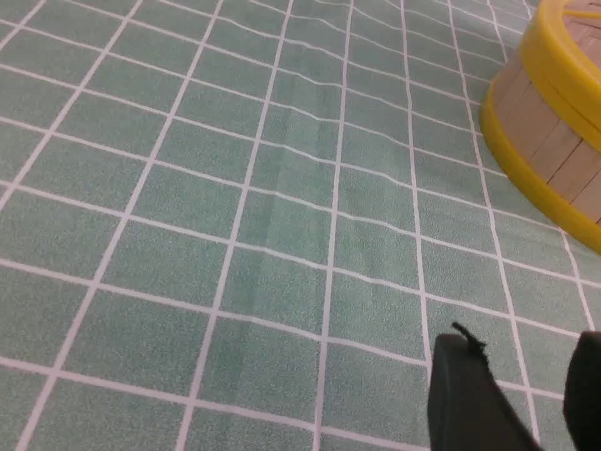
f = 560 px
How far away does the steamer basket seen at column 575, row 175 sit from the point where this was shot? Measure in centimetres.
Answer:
Approximately 32.6 cm
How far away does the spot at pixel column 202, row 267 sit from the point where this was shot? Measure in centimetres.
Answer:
Approximately 24.0 cm
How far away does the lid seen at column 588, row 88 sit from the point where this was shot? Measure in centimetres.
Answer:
Approximately 30.5 cm
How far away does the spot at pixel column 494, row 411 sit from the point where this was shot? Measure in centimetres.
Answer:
Approximately 8.2 cm
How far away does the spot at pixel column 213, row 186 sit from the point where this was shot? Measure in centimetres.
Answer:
Approximately 27.6 cm
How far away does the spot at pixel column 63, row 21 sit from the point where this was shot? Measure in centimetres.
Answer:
Approximately 32.9 cm
